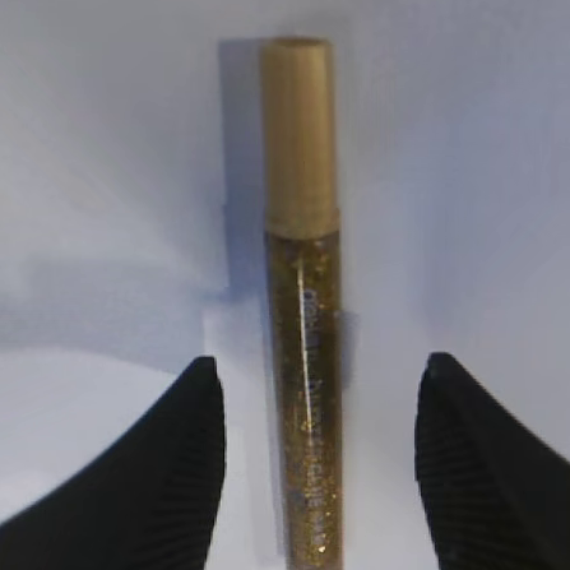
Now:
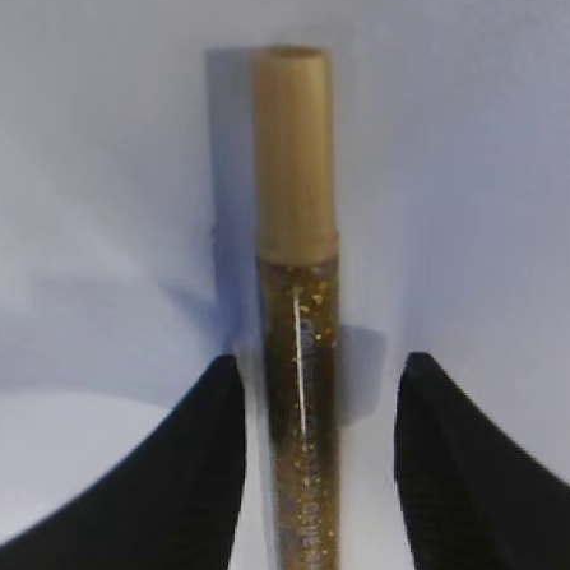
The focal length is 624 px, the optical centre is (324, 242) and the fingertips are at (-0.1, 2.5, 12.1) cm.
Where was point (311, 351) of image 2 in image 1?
[315, 319]
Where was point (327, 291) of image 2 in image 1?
[328, 263]
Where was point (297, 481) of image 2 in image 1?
[302, 443]
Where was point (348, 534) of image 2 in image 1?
[350, 496]
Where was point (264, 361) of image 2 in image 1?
[270, 329]
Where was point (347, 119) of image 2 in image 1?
[350, 105]
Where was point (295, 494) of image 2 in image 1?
[300, 455]
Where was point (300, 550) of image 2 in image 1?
[305, 511]
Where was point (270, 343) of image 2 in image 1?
[276, 312]
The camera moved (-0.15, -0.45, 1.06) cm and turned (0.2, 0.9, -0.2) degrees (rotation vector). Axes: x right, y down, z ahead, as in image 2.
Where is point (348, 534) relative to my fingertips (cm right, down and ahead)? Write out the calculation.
Same point in image 1: (350, 496)
Lens distortion: small
With the camera's turn undone = (350, 496) rotated by (-0.2, -0.9, 0.2) degrees = (339, 498)
Shift in y = 498 − 534 = -36 px
Pixels from centre = 498 − 242 = 256 px
Depth = (focal length × move down − pixels from centre × move ahead) / shift = (624 × (-0.45) − 256 × 1.06) / (-36) = (-280.8 − 271.36) / (-36) = -552.16 / (-36) = 15.3 cm
Right of the camera = (x − centre x) × depth / focal length = (348 − 324) × 15.3 / 624 = 0.6 cm
Down from the camera = (y − centre y) × depth / focal length = (534 − 242) × 15.3 / 624 = 7.2 cm
From the fingertips = (right, down, depth) − fingertips = (0.6, 7.2, 15.3) − (-0.1, 2.5, 12.1) = (0.7, 4.7, 3.2) cm
If I closed now, would that point be between the fingertips? no
